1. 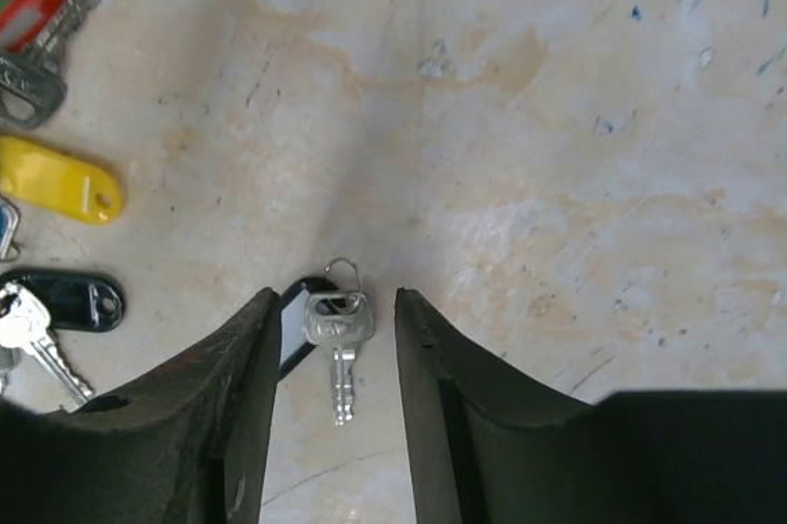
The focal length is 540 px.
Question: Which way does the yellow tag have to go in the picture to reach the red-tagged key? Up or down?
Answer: up

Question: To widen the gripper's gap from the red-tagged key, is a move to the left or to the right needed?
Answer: right

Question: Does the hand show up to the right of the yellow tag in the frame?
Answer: yes

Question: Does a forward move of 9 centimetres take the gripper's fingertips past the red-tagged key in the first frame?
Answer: yes

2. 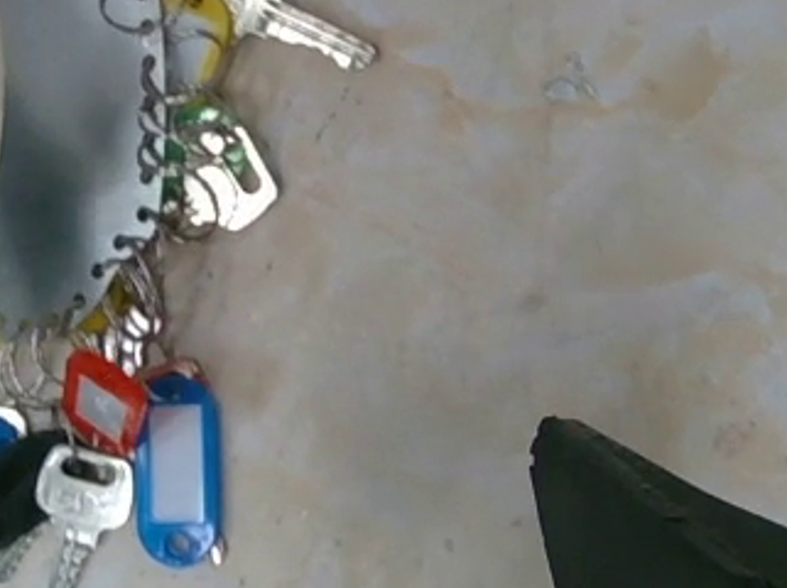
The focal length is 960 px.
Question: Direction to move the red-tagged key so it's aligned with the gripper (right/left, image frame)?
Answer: right

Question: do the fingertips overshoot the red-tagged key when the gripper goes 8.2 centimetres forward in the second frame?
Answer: yes

